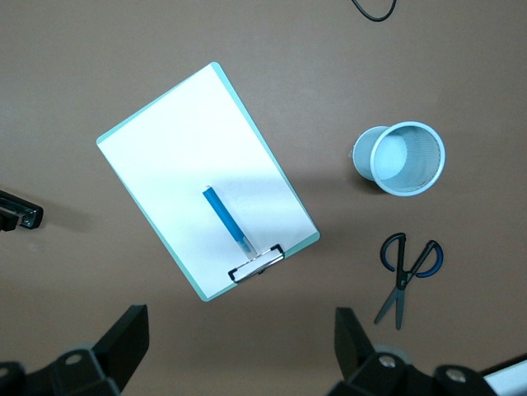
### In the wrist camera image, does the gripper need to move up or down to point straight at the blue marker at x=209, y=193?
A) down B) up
B

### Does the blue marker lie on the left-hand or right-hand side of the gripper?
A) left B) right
A

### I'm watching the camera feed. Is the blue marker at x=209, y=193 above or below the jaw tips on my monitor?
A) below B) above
B

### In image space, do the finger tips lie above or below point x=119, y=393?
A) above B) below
A

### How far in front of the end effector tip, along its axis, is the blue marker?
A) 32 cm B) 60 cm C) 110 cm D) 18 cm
A

